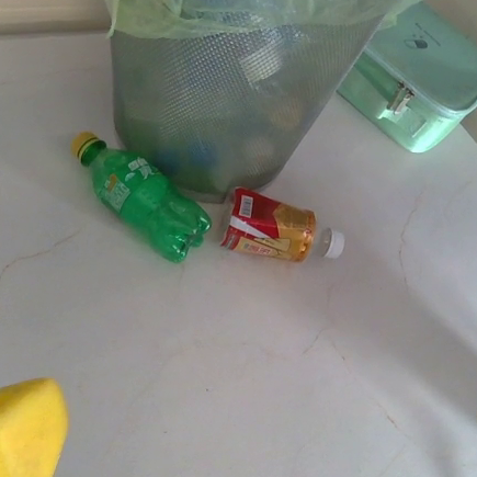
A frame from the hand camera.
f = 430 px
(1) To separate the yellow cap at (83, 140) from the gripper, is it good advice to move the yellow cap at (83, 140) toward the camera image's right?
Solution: no
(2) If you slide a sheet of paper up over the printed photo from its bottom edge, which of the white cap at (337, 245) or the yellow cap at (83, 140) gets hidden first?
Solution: the white cap
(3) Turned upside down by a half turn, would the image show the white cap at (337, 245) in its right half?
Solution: no
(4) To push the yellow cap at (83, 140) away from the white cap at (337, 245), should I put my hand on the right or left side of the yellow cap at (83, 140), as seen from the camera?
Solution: right
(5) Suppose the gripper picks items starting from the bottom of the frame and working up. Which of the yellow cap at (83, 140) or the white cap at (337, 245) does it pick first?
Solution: the white cap
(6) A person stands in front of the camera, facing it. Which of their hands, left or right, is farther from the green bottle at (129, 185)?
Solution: left
